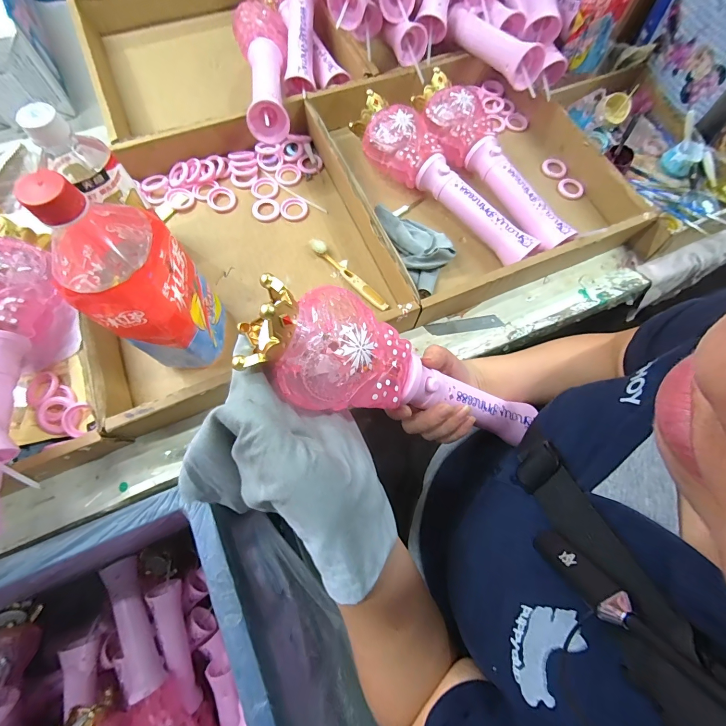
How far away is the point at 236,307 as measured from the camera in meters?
0.438

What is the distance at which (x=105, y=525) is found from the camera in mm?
331

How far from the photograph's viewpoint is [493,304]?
1.476 ft

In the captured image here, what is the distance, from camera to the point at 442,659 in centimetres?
25.0

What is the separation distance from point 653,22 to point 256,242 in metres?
0.675

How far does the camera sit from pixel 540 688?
0.171 metres

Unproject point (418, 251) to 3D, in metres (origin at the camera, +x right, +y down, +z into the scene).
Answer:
(0.072, -0.145, 0.440)

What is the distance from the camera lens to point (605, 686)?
0.492 ft

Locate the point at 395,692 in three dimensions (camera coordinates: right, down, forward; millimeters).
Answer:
(24, 238, 247)

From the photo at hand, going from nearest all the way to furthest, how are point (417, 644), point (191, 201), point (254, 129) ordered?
point (417, 644) → point (254, 129) → point (191, 201)

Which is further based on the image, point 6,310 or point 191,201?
point 191,201

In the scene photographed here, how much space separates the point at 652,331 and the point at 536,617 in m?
0.265

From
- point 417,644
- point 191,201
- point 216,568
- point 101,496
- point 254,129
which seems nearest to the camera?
point 417,644

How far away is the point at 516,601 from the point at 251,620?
245 mm

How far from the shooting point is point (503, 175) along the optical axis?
457 millimetres

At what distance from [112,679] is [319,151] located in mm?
859

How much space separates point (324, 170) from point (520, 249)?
0.303m

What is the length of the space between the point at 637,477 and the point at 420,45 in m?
0.632

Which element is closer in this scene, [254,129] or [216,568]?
[216,568]

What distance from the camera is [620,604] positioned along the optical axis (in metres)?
0.152

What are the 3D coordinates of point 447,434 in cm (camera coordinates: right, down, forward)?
(7.8, 6.5, 31.3)

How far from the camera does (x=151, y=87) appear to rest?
0.570m
